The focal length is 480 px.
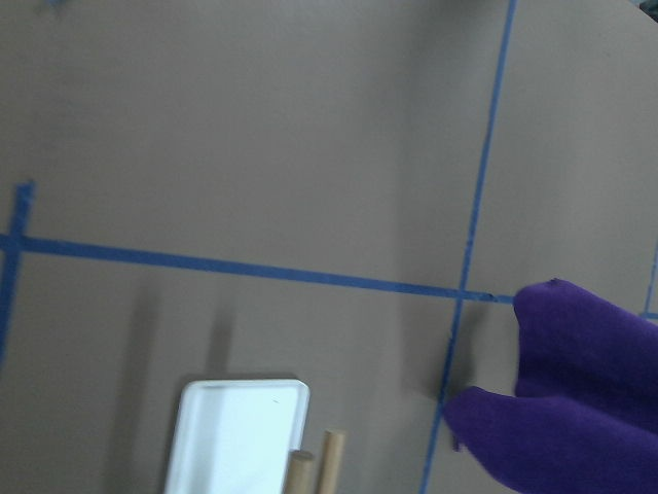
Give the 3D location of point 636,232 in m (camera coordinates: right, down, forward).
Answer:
(0.440, -0.025, 0.682)

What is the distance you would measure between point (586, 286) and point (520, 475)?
0.320 m

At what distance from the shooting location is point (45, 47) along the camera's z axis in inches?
11.83

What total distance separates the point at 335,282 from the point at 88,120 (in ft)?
0.757

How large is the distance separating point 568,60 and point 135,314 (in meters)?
0.548

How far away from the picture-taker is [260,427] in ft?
1.327

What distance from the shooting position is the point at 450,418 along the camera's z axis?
47.3 centimetres

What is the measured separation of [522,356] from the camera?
1.715 ft

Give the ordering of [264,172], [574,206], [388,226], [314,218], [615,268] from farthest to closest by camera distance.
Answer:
[615,268], [574,206], [388,226], [314,218], [264,172]

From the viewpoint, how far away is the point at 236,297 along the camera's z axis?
0.383 m

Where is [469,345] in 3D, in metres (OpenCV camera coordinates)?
(0.154, 0.105, 0.528)

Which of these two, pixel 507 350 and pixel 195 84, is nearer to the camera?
pixel 195 84

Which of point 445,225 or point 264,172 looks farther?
point 445,225

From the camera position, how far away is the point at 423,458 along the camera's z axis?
20.08 inches

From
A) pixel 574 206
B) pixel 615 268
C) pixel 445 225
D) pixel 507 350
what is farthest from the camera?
pixel 615 268

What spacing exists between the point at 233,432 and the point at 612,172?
57.5 cm

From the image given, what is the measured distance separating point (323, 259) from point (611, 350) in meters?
0.285

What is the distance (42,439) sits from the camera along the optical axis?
32.2 cm

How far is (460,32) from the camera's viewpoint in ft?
1.556

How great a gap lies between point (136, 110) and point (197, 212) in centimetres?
8.2

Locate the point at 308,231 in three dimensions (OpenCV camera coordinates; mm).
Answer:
(-18, -16, 410)

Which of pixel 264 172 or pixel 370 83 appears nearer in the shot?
pixel 264 172

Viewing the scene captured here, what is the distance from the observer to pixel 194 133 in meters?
0.353
